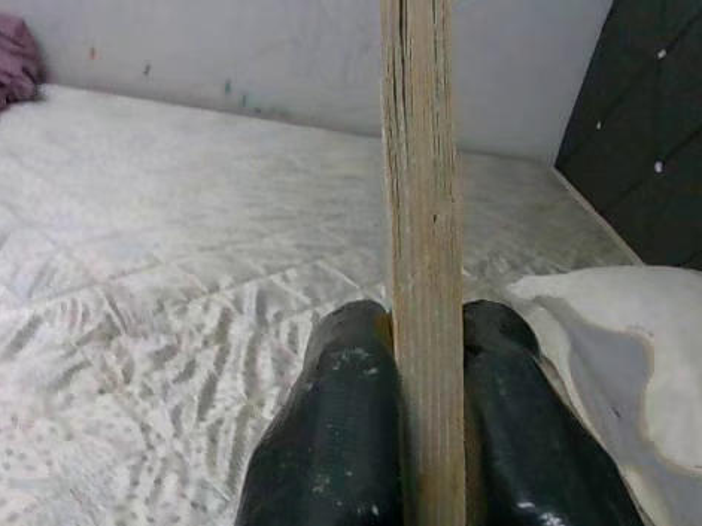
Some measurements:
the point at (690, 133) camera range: 1.06 meters
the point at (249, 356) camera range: 0.70 meters
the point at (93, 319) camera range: 0.72 meters
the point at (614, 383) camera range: 0.64 meters
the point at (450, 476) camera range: 0.07 meters
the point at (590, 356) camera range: 0.68 meters
